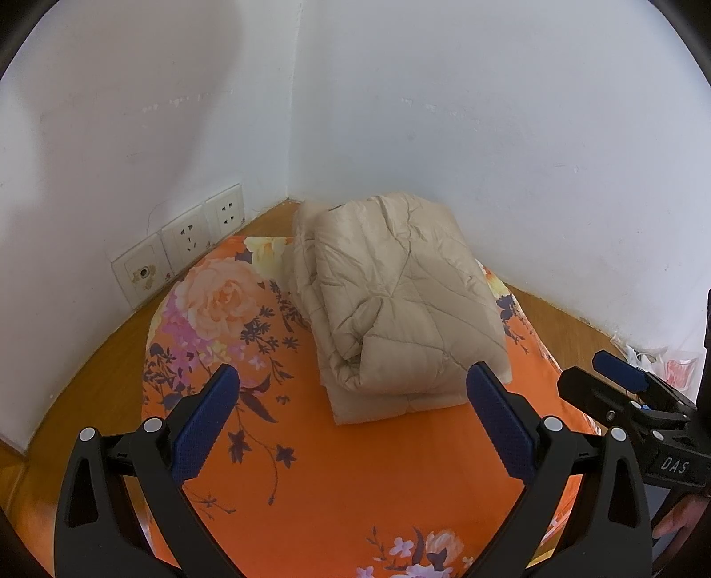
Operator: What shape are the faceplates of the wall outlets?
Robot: The outlet faceplates are square.
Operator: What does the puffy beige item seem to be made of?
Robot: Padded, quilted fabric
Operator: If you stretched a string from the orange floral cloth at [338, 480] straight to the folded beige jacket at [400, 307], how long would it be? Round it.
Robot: ~17 centimeters
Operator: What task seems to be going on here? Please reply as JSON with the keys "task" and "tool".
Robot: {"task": "folding or handling a padded garment", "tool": "two-fingered gripper"}
